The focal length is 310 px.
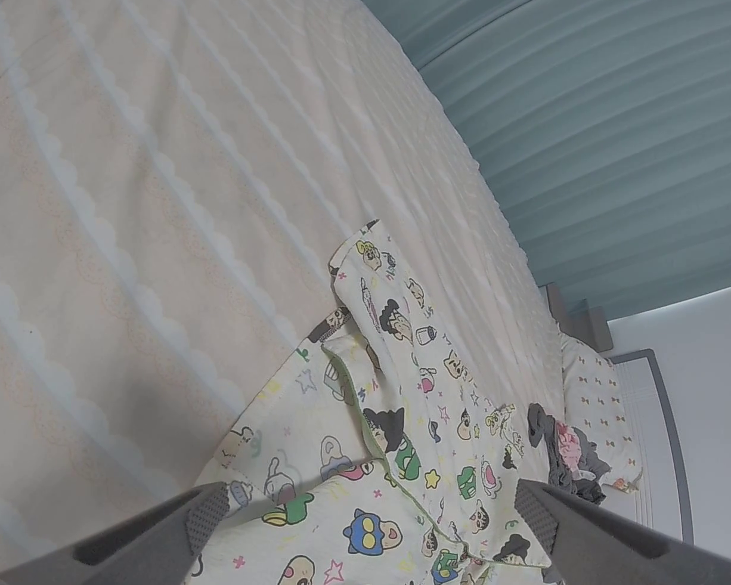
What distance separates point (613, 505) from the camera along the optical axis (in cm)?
79.9

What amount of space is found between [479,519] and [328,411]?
0.329 meters

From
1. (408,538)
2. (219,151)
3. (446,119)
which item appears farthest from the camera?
(446,119)

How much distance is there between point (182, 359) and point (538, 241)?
1675mm

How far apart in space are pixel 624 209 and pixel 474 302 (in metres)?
1.267

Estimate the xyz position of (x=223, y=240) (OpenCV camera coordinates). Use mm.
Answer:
(-115, -44, 239)

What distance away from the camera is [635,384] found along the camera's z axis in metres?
1.132

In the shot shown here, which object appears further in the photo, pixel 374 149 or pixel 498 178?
pixel 498 178

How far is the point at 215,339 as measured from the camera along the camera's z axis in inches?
8.17

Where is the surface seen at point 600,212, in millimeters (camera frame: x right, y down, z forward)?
(1119, -415, 1260)

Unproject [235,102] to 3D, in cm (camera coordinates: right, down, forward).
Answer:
(-14.0, -21.0, 29.9)

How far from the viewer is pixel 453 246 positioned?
2.000 feet

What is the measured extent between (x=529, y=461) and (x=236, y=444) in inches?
26.96

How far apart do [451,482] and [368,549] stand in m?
0.170

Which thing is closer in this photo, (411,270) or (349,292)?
(349,292)

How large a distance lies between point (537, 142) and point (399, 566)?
1.528 metres

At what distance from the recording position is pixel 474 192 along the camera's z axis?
2.960 ft

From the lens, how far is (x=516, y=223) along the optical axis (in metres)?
1.465

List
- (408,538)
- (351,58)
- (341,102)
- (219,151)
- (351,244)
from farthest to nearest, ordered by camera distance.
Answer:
(351,58) > (341,102) > (351,244) > (219,151) > (408,538)

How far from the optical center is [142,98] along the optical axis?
0.708 ft

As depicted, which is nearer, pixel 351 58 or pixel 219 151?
pixel 219 151

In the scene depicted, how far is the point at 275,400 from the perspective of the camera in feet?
0.729

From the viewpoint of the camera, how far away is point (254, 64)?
34.5 cm
